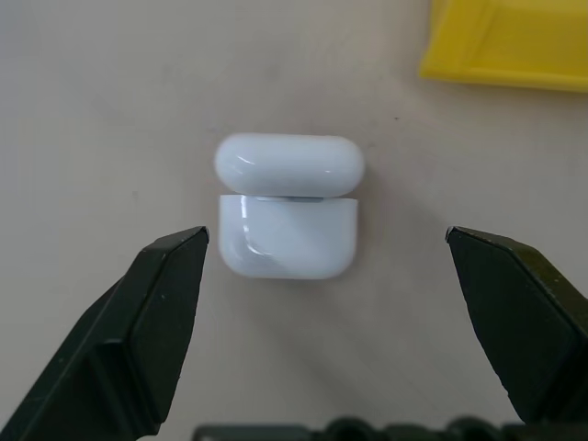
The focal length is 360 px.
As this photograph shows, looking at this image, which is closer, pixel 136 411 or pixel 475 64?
pixel 136 411

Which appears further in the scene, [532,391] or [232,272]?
[232,272]

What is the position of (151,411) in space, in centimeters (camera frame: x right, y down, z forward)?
(-2.7, 3.6, 6.7)

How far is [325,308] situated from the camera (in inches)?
5.53

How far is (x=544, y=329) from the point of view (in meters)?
0.065

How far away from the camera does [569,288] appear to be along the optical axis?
0.067 meters

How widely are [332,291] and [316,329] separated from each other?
16mm

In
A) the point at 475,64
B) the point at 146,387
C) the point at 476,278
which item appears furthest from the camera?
the point at 475,64

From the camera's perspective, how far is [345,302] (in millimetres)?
140

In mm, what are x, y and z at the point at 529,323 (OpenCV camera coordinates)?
(46, 20, 69)

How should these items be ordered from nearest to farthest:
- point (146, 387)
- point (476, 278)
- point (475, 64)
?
point (146, 387)
point (476, 278)
point (475, 64)

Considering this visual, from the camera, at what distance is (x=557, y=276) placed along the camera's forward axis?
2.73 inches

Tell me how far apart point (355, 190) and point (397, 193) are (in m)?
0.017

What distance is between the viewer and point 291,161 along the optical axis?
11.5cm

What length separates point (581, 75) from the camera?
11.9 cm

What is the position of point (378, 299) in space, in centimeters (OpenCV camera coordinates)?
(3.2, 3.0, 13.8)

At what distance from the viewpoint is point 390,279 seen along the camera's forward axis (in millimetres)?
138

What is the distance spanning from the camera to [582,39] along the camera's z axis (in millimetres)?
113

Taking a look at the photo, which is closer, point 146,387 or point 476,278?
point 146,387

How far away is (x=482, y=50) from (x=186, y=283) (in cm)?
11.6

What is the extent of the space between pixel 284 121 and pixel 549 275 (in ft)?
0.345

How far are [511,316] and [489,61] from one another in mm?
88
